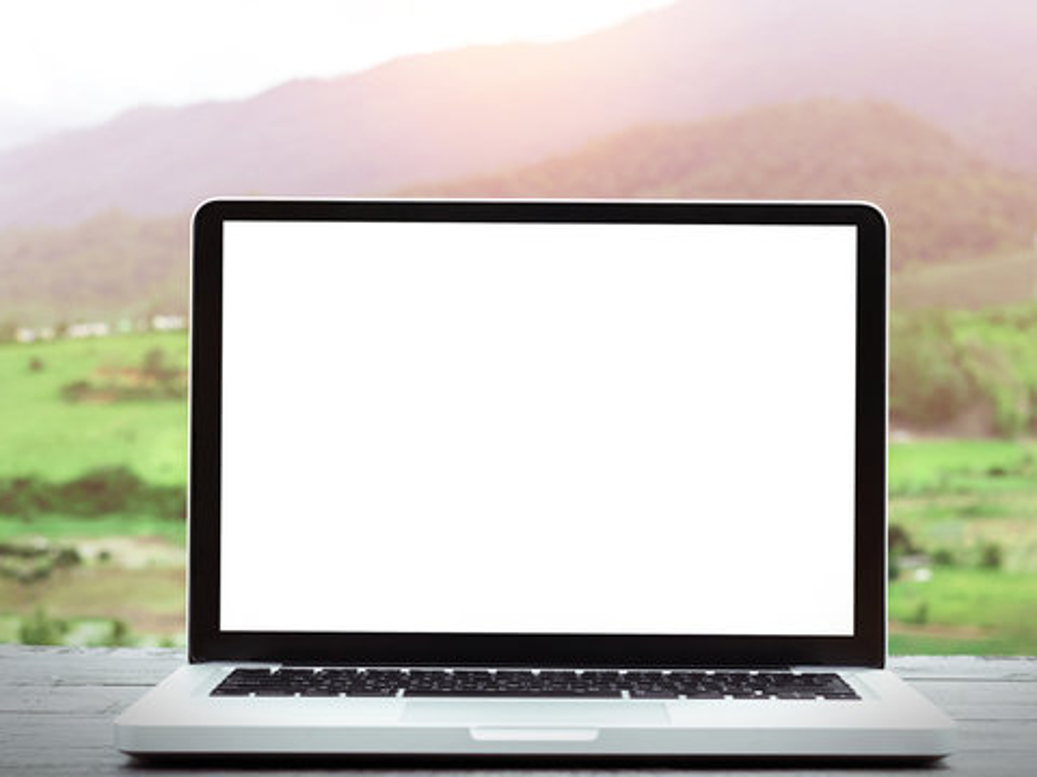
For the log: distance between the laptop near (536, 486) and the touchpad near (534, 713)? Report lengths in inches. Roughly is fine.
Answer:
4
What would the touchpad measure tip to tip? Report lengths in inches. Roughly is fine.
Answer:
4
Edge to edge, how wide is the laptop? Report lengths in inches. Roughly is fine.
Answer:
12
